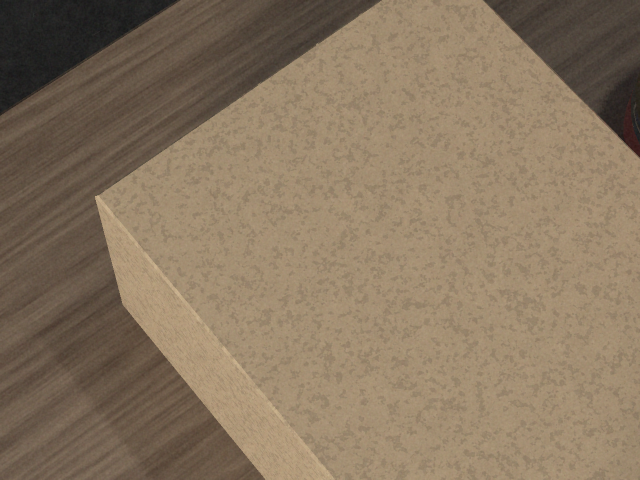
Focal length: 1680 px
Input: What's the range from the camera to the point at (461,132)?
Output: 19.8 in
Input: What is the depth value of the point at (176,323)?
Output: 20.0 in
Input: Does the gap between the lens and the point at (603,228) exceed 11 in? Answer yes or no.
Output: Yes
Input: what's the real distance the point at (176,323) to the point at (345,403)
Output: 2.7 in
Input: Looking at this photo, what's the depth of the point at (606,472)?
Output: 18.1 in
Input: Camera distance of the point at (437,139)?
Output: 19.7 in
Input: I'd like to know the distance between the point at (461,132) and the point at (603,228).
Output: 2.0 in
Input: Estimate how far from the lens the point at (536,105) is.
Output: 19.9 in
